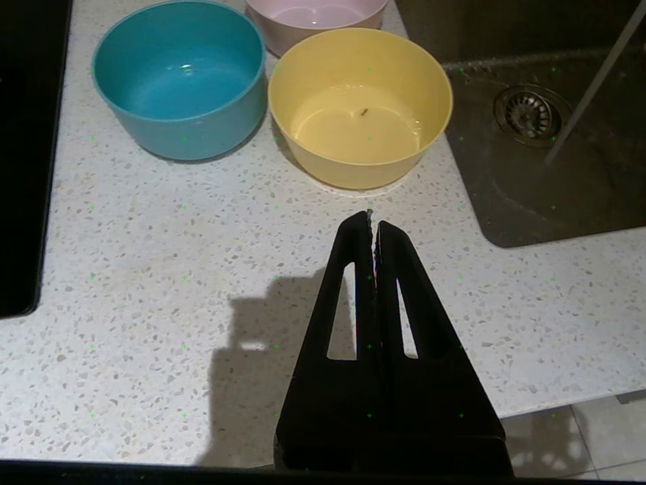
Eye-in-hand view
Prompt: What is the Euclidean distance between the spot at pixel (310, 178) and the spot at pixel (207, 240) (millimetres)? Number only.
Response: 86

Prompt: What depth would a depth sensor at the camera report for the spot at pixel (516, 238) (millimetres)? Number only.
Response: 300

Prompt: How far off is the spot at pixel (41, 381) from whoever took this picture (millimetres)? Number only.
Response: 251

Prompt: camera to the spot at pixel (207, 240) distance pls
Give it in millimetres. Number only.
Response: 297

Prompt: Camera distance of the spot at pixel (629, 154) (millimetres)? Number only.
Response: 332

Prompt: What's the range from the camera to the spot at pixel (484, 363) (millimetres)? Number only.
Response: 260

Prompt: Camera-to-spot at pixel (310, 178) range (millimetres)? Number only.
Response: 322

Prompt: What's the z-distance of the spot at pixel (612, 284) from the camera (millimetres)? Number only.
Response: 284

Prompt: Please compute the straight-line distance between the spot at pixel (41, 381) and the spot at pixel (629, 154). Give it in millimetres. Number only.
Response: 432

